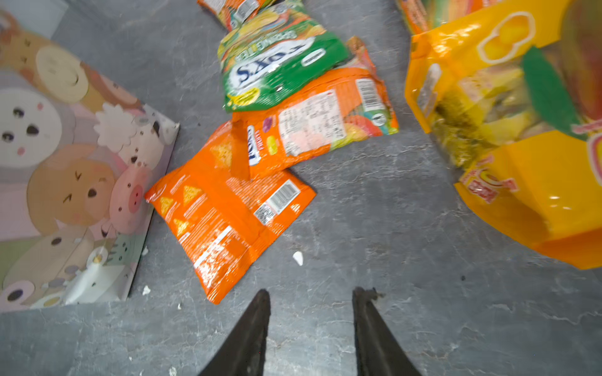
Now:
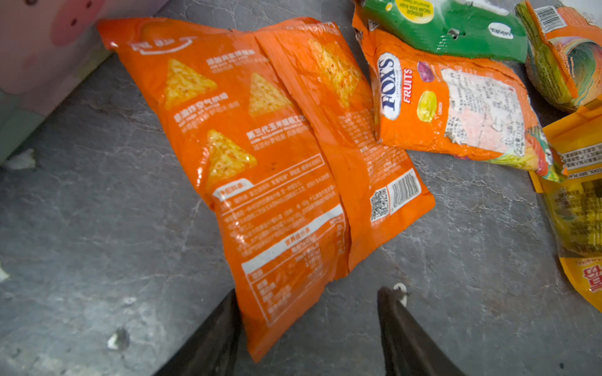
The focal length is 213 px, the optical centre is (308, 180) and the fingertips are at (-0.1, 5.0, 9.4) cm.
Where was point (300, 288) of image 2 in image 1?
[224, 269]
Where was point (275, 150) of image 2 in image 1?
[194, 215]
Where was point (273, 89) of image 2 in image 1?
[192, 188]
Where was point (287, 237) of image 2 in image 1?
[207, 249]
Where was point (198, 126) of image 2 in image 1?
[170, 219]
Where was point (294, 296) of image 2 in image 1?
[222, 273]
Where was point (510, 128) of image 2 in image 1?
[327, 125]
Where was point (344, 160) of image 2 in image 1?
[227, 203]
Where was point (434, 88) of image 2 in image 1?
[272, 132]
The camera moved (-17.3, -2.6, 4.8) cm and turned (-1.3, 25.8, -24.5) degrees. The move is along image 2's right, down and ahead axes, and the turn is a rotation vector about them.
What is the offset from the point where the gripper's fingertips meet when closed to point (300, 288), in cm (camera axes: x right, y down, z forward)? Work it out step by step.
In image 1: (224, 269)
Lens distortion: small
With the camera's turn undone = (224, 269) rotated by (1.3, -25.8, 24.5) degrees = (33, 213)
Shift in x = 33 - 300 = -267 px
Pixels from centre = 33 - 308 = -275 px
Depth = (focal length * move right - pixels from centre * move ahead) / shift = (213 * (-17.3) - (-275) * 4.8) / (-267) = (-3684.9 - (-1320)) / (-267) = -2364.9 / (-267) = 8.9 cm
Right of the camera ≈ -0.3 cm
Down from the camera ≈ 4.2 cm
Offset = (right, down, depth) - fingertips = (-0.3, 4.2, 8.9) - (-0.1, 5.0, 9.4) = (-0.2, -0.8, -0.5) cm
Would closing now pinch that exact spot? maybe
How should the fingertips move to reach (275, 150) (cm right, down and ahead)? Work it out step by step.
In image 1: (194, 215)
Lens distortion: small
With the camera's turn undone = (194, 215) rotated by (1.3, -25.8, 24.5) degrees = (12, 123)
Shift in x = 12 - 275 = -263 px
Pixels from centre = 12 - 308 = -296 px
Depth = (focal length * move right - pixels from centre * move ahead) / shift = (213 * (-17.3) - (-296) * 4.8) / (-263) = (-3684.9 - (-1420.8)) / (-263) = -2264.1 / (-263) = 8.6 cm
Right of the camera = (x - centre x) * depth / focal length = (275 - 308) * 8.6 / 213 = -1.3 cm
Down from the camera = (y - centre y) * depth / focal length = (150 - 180) * 8.6 / 213 = -1.2 cm
Offset = (right, down, depth) - fingertips = (-1.3, -1.2, 8.6) - (-0.1, 5.0, 9.4) = (-1.2, -6.2, -0.8) cm
Would closing now pinch that exact spot? no
